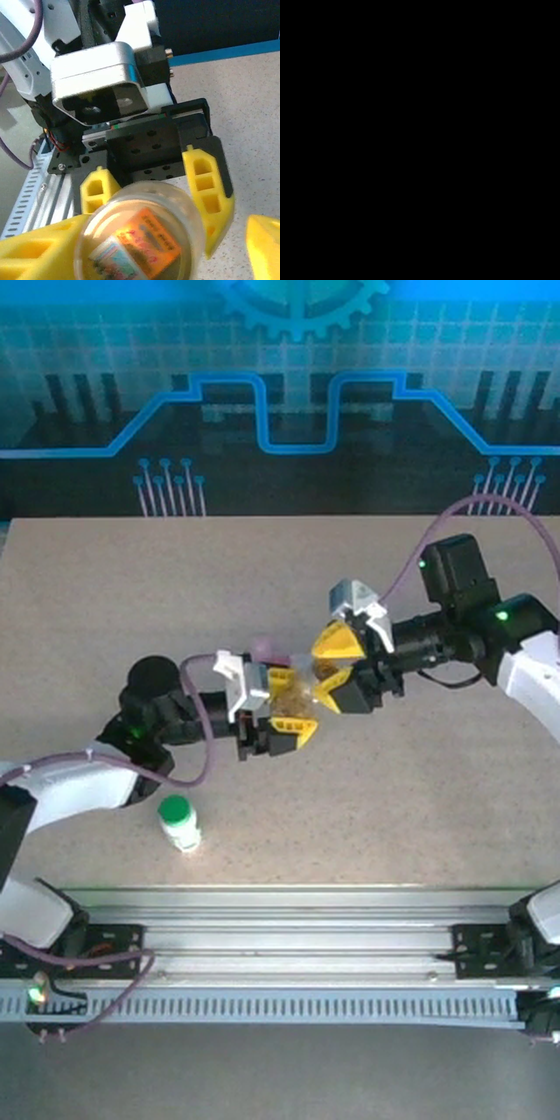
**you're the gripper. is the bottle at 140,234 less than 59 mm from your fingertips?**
yes

